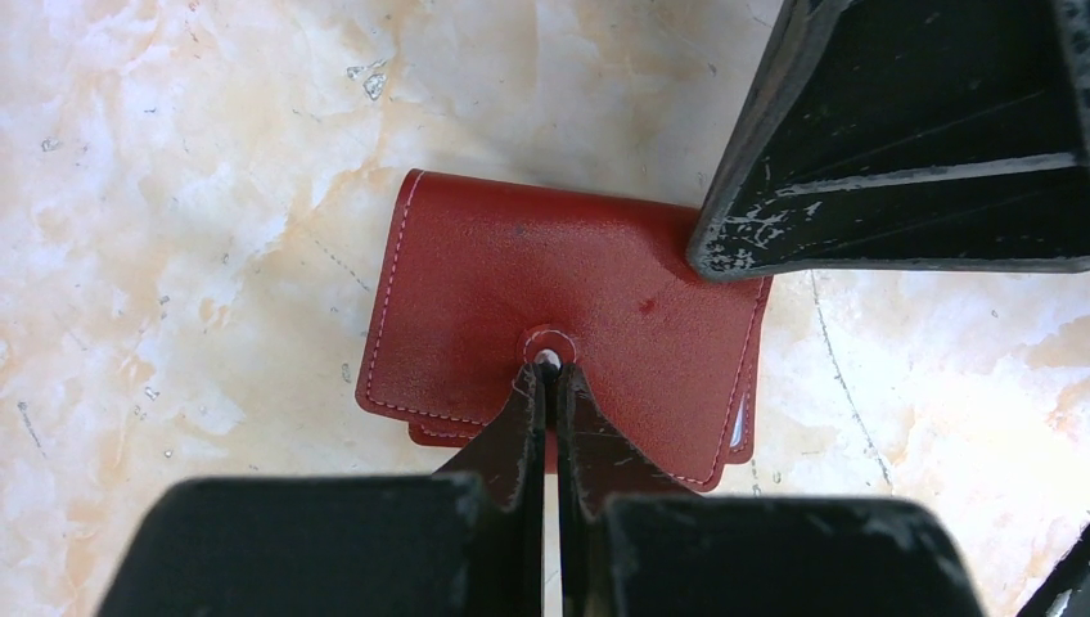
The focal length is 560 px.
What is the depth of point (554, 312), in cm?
15.0
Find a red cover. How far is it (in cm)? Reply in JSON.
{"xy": [527, 269], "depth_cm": 14.9}
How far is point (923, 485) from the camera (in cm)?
17.7
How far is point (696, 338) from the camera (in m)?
0.15
